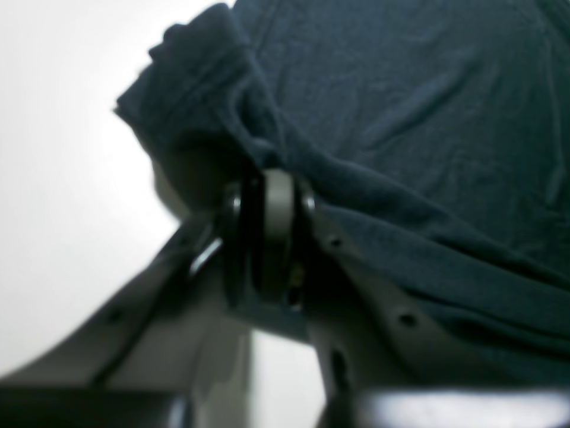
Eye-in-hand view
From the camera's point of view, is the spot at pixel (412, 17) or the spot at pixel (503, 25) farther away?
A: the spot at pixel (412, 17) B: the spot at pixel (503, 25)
B
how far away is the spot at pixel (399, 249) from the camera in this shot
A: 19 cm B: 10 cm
A
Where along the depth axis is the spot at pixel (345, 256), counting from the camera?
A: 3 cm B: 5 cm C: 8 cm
C
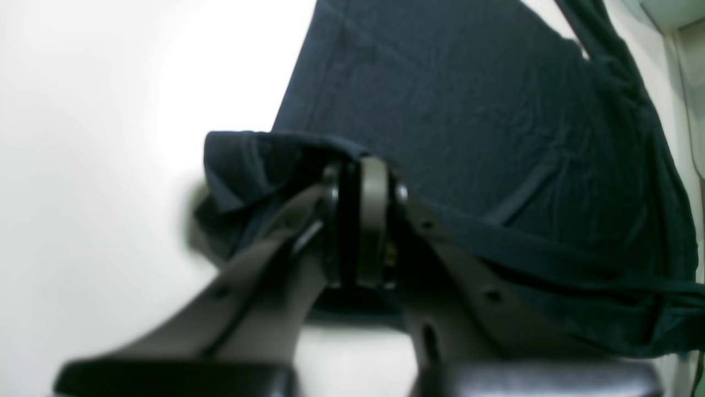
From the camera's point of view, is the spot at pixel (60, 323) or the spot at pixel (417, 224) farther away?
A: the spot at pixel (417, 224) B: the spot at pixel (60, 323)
B
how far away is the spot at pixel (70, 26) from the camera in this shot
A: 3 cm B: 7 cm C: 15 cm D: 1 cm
C
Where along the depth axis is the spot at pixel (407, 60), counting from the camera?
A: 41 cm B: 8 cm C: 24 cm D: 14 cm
C
